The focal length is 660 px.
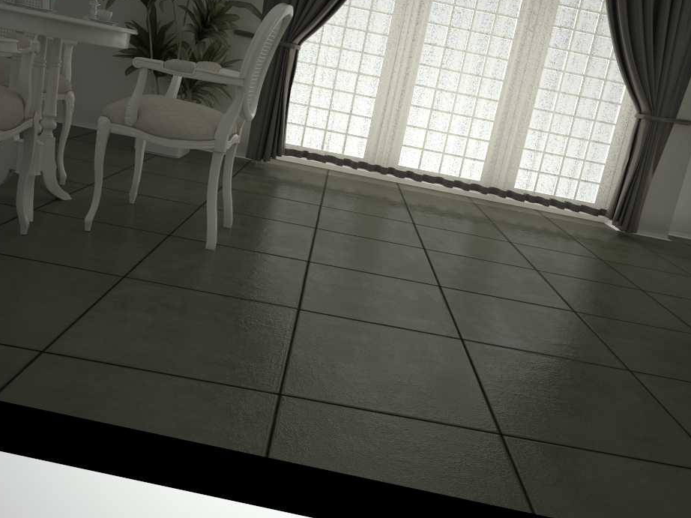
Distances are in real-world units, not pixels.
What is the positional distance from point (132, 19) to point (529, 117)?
3.17 meters

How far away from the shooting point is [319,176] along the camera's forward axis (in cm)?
508

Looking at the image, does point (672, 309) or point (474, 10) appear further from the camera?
point (474, 10)

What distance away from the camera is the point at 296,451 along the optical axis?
153 centimetres

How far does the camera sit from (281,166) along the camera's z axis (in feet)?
17.1

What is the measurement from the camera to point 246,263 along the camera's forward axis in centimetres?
272

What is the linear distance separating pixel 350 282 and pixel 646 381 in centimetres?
114

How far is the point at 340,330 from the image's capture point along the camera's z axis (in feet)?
7.33

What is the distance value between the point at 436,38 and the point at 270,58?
2.28 m

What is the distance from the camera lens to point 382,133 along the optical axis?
202 inches

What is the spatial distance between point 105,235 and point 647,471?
82.7 inches

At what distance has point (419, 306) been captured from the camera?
2.63 metres

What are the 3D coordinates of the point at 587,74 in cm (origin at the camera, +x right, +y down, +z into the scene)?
(185, -140, 492)

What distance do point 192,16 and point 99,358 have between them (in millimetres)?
3233

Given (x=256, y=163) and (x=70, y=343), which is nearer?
(x=70, y=343)

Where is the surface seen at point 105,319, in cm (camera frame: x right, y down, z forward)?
(-70, 18, 197)

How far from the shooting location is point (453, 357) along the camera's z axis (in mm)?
2203

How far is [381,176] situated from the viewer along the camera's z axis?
18.1 feet

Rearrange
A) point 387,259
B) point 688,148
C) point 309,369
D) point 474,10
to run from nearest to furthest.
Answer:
point 309,369, point 387,259, point 474,10, point 688,148

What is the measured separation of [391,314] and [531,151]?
10.1 ft

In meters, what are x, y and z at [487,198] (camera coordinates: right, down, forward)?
(1.20, -0.51, 5.55)

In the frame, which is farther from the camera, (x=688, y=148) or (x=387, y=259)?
(x=688, y=148)

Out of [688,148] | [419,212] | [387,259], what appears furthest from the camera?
[688,148]
